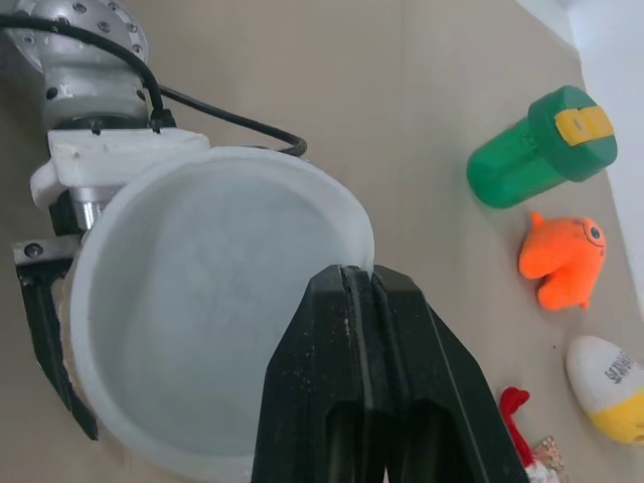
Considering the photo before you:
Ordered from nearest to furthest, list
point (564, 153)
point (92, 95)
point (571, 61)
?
point (92, 95) < point (564, 153) < point (571, 61)

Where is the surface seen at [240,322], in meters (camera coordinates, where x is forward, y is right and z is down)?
(0.103, -0.022, 0.020)

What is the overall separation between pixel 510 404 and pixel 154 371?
12.03 inches

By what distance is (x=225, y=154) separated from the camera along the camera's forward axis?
0.300 feet

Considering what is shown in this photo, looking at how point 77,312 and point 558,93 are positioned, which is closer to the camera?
point 77,312

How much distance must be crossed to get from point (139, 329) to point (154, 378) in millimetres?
12

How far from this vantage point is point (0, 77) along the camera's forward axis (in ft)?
0.736

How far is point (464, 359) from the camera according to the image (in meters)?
0.064

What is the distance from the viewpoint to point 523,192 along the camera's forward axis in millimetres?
373

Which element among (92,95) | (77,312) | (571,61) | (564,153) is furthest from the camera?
(571,61)

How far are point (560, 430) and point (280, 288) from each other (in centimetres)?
35.9

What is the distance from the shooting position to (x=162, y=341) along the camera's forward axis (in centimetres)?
9.3

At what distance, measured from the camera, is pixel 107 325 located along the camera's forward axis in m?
0.082

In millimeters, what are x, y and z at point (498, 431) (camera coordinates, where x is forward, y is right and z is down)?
(57, 25, 27)

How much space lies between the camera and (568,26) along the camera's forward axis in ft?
2.286

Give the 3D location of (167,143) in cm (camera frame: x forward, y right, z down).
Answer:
(15.7, -6.3, -4.0)

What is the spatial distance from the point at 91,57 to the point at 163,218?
137 millimetres

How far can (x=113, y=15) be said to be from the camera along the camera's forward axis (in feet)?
0.629

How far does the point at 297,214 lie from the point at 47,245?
132 millimetres

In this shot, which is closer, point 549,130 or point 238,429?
point 238,429

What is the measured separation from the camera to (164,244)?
0.309ft

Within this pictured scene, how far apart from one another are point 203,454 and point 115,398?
2.3 centimetres

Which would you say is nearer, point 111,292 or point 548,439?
point 111,292
